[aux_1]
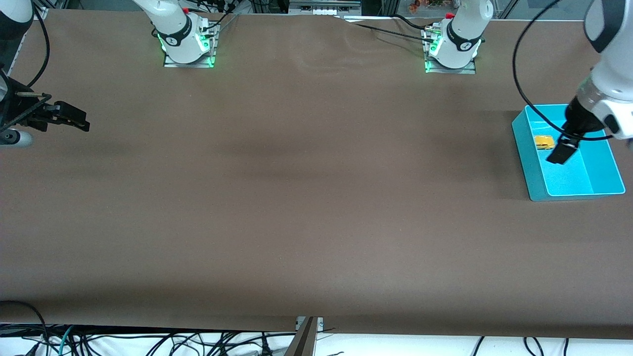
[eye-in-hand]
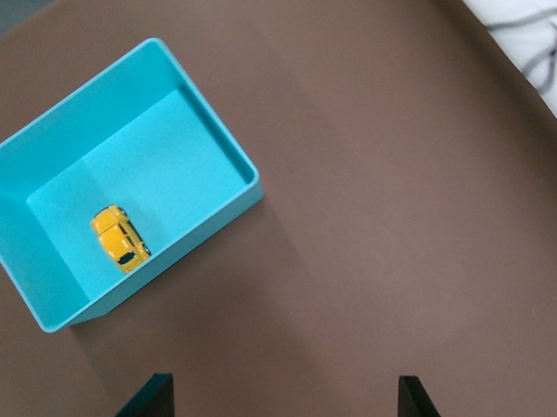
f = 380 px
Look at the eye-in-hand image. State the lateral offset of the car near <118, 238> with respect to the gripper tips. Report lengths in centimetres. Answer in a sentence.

That's 25.8 centimeters to the left.

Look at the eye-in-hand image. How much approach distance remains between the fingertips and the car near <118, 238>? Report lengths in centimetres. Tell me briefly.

Something like 36.5 centimeters.

